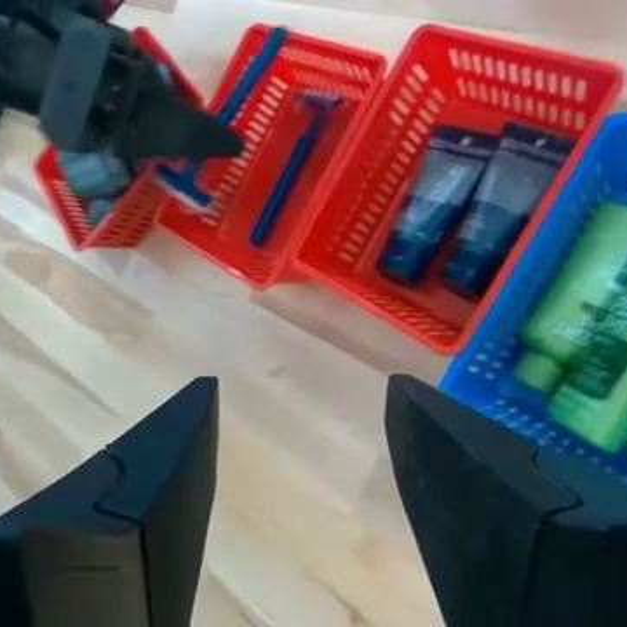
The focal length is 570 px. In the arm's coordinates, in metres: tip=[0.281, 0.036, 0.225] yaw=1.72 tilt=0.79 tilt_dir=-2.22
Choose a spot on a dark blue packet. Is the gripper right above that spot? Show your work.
Dark blue packet: at (462, 148)
Going straight down, the gripper lands at: (532, 411)
Error right in the picture ≈ -0.027 m
Error up in the picture ≈ 0.152 m
Picture right, in the arm's axes = (cos(yaw), sin(yaw)) = (cos(1.72), sin(1.72)) = (-0.149, 0.989)
Picture up, in the arm's axes = (-sin(yaw), cos(yaw)) = (-0.989, -0.149)
Move = error right * picture right + error up * picture up = -0.027 * (-0.149, 0.989) + 0.152 * (-0.989, -0.149) = (-0.146, -0.049) m
New position = tip + move = (0.281, 0.036) + (-0.146, -0.049) = (0.135, -0.013) m
Length of the move = sqrt((-0.146)^2 + (-0.049)^2) = 0.154 m
Lined up (within 0.02 m)? 0.154 >= 0.02, so no
